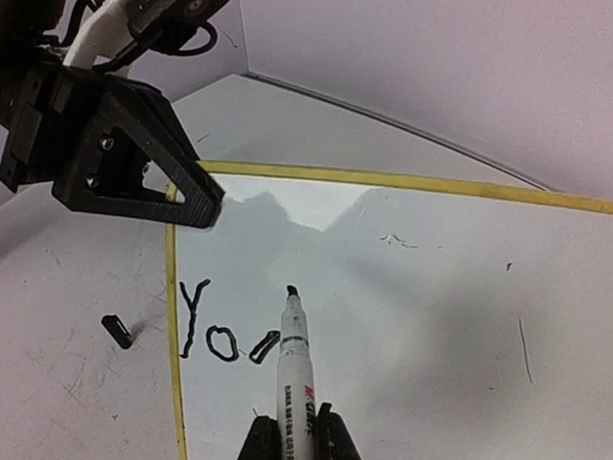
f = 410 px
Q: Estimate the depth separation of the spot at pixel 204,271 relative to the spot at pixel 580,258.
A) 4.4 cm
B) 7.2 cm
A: A) 4.4 cm
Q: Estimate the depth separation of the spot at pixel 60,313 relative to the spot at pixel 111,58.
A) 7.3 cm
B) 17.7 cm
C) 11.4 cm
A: B) 17.7 cm
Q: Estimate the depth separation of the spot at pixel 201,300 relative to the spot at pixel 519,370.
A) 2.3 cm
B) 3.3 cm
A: B) 3.3 cm
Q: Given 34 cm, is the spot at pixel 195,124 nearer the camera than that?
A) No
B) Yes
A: A) No
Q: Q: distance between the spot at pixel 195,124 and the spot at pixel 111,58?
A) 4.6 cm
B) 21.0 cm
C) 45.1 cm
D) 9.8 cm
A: C) 45.1 cm
